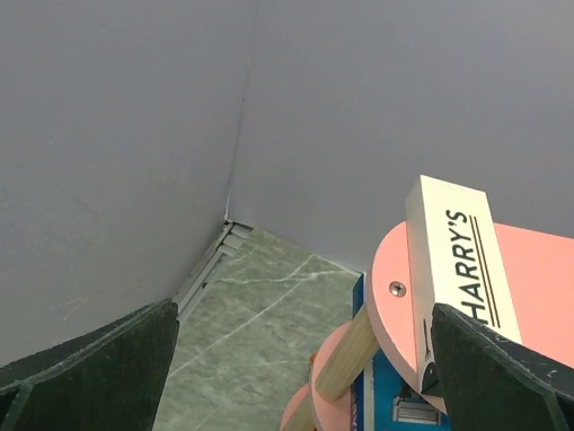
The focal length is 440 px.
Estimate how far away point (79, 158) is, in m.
0.333
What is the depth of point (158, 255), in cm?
56.3
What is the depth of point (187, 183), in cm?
55.8
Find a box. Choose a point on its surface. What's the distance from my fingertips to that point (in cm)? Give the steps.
Where the fingertips would meet: pixel (303, 311), depth ≈ 14.9 cm
Box: pixel (456, 261), depth ≈ 29.0 cm
Ahead = object depth − fingertip depth = 29.0 − 14.9 = 14.1 cm
Right of the fingertips ≈ 9.5 cm
Down from the fingertips ≈ -1.6 cm
Distance = √(ahead² + right² + down²) = √(14.1² + 9.5² + (-1.6)²) = 17.1 cm
